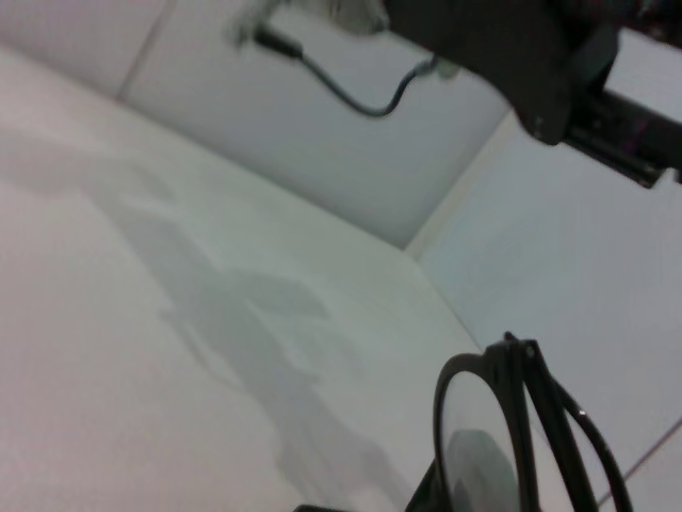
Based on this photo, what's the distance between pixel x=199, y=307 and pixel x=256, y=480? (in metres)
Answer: 0.130 metres.
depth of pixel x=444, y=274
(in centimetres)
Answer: 71.0 centimetres.
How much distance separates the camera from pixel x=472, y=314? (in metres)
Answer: 0.650 metres.
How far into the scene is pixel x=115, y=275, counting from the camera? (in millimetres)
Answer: 371 millimetres.
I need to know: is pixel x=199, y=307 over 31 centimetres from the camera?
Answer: Yes.
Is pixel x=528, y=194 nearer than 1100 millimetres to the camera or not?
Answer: Yes.
